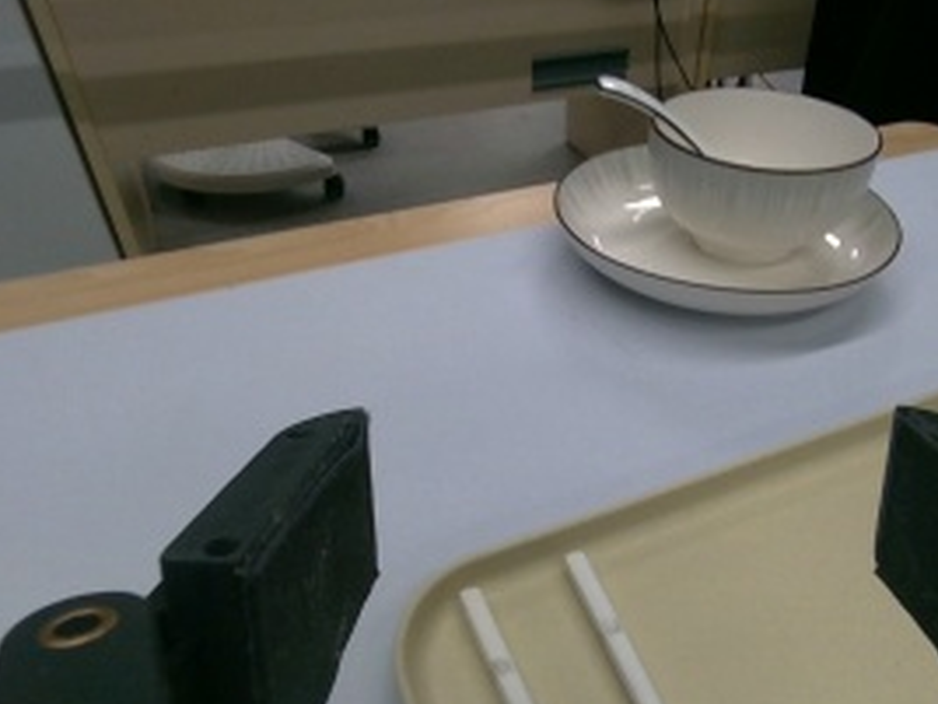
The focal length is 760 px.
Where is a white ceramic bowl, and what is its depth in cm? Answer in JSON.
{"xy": [761, 194], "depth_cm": 34.3}
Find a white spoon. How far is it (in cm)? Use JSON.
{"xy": [614, 89], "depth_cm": 36.9}
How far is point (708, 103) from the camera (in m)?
0.411
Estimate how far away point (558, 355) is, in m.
0.346
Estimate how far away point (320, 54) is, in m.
1.249
